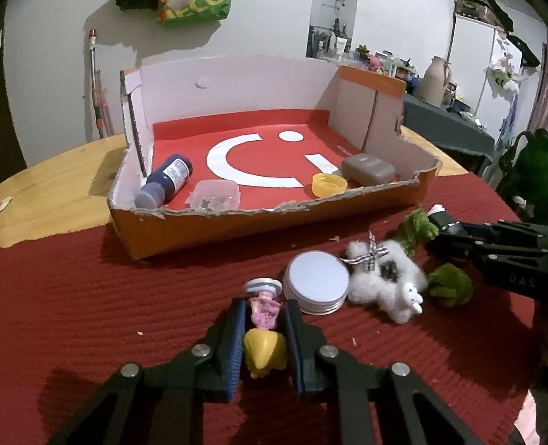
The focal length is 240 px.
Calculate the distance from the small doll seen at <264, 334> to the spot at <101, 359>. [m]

0.092

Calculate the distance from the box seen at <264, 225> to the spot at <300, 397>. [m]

0.100

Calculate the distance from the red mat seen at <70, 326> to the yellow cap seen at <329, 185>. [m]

0.225

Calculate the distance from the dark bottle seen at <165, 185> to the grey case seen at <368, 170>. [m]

0.174

